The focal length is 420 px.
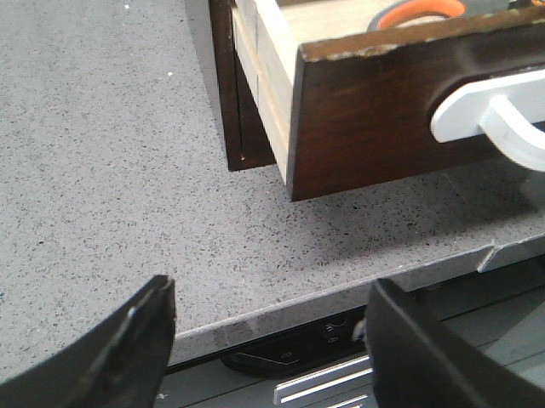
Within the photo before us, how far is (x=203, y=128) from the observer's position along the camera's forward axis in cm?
38.4

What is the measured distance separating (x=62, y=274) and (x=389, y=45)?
26.2cm

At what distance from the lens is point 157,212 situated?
325 mm

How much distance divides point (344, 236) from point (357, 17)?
0.506 feet

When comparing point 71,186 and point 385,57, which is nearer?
point 385,57

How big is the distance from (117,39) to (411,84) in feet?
1.348

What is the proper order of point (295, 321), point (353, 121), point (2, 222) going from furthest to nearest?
point (2, 222) > point (295, 321) > point (353, 121)

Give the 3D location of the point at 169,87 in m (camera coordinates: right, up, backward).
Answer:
(-0.103, 0.100, -0.422)

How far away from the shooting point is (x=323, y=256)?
0.302m

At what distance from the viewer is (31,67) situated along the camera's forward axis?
43.9cm

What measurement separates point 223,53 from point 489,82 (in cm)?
16.1

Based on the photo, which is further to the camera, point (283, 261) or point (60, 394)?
point (283, 261)

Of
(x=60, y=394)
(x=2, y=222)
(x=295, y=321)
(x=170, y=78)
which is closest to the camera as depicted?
(x=60, y=394)

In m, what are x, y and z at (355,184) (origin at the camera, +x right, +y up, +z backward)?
(0.038, 0.001, -0.194)

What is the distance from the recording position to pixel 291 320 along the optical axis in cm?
29.1

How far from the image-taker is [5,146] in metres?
0.368

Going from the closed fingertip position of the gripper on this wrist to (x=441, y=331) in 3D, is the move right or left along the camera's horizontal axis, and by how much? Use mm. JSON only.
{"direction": "right", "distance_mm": 35}

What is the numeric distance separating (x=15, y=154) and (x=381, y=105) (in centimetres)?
33.1

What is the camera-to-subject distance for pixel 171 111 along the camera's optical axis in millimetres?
399

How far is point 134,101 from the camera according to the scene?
40.8cm

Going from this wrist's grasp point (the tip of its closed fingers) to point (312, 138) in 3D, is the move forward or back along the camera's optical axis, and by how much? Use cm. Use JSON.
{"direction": "forward", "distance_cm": 4.6}

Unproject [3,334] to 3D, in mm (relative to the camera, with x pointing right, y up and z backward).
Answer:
(-169, -93, -265)

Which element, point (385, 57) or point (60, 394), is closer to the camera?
point (60, 394)

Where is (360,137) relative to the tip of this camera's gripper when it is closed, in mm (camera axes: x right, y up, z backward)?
(36, 53, -53)

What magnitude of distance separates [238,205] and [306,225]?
5.5 centimetres

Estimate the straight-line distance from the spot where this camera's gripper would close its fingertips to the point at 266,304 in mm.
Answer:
169

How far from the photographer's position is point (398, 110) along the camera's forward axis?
0.162m
